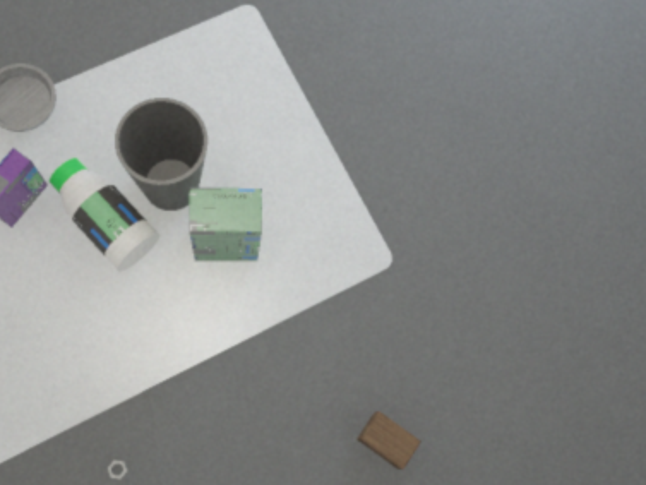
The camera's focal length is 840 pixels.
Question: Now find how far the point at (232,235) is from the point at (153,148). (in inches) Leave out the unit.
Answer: 4.7

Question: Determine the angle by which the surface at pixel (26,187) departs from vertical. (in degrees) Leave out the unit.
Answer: 0

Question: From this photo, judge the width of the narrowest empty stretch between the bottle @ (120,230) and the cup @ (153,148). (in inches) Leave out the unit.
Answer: 0.5

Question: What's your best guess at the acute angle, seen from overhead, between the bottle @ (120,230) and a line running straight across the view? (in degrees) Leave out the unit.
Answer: 46

